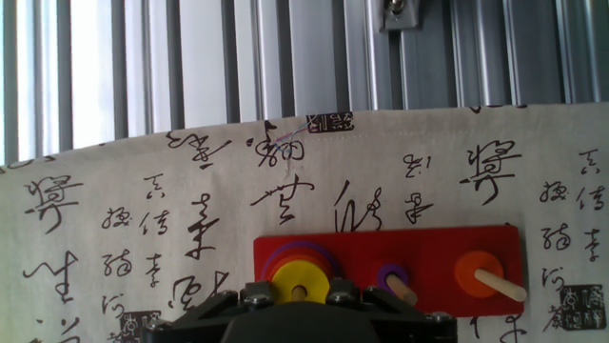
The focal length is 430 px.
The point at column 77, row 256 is 0 millimetres above the table.
